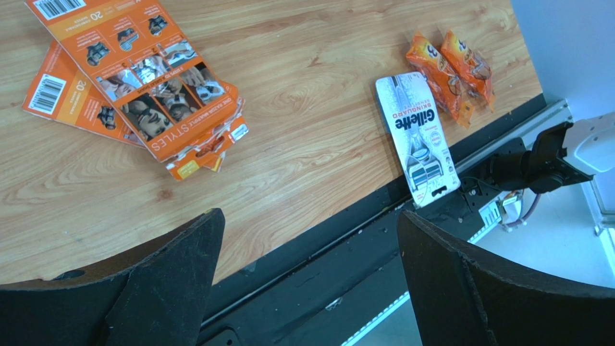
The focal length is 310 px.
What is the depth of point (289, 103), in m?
0.41
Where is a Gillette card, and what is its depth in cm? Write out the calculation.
Pixel: (404, 96)
Edges: (396, 74), (440, 196)
Size in pixels = √((440 - 396)² + (196 - 74)²) = 130 px
True size ≈ 19.7 cm
Depth = focal length · true size / size in pixels = 310 · 19.7 / 130 = 47.0 cm
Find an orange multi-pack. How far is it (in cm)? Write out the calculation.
Pixel: (120, 36)
Edges: (96, 88), (175, 23)
Size in pixels = √((175 - 96)² + (88 - 23)²) = 102 px
True size ≈ 10.1 cm
Depth = focal length · true size / size in pixels = 310 · 10.1 / 102 = 30.7 cm
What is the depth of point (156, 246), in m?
0.09
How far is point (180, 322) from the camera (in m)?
0.10
